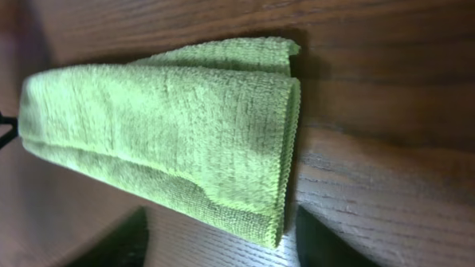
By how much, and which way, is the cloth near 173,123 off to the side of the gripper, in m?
Left 0.027 m.
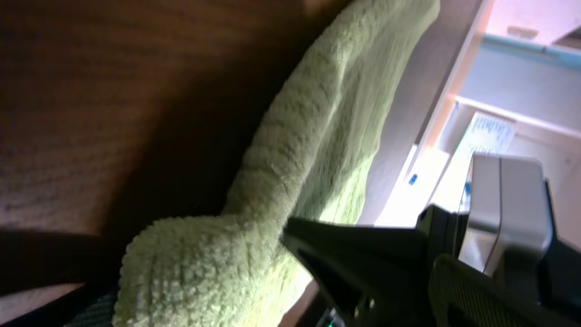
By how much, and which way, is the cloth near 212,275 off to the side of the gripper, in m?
Left 0.021 m.
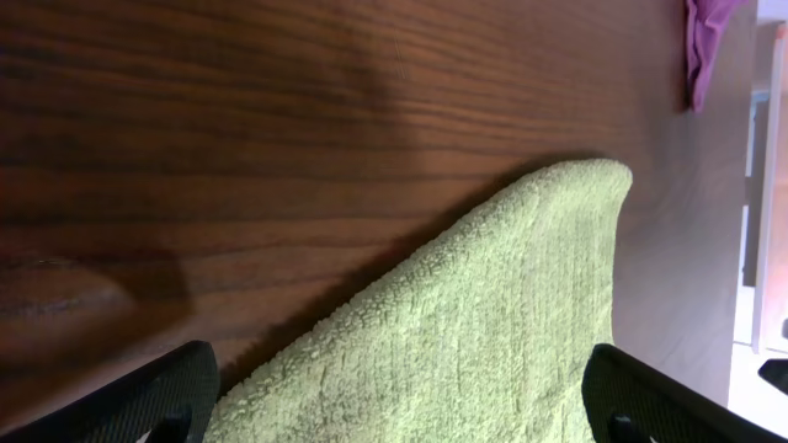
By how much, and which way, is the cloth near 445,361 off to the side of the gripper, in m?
Right 0.022 m.
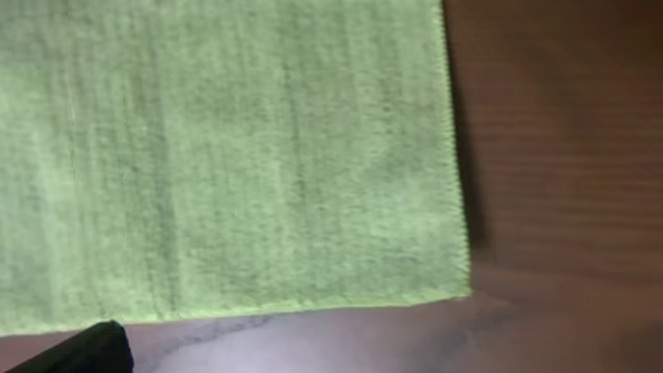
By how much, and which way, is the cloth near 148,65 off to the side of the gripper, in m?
Left 0.121 m.
